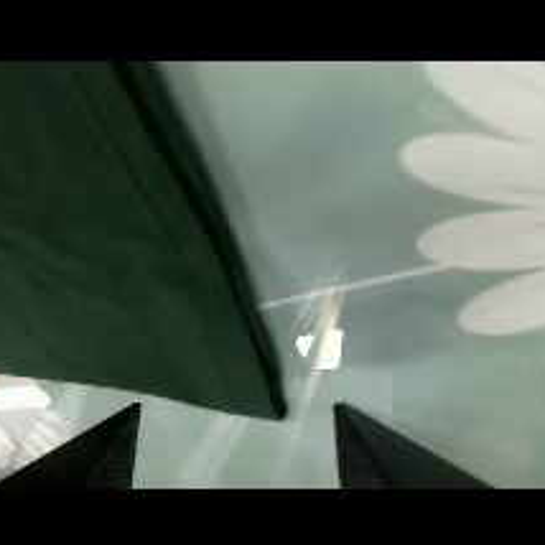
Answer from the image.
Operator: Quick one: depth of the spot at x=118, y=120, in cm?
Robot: 16.9cm.
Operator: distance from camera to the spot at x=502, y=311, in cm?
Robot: 15.4cm.
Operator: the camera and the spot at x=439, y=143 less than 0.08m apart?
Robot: No.
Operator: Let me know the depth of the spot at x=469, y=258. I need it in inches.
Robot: 5.8in.
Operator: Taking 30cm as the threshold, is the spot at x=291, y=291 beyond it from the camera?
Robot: No.
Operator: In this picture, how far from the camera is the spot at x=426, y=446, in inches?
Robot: 7.7in.
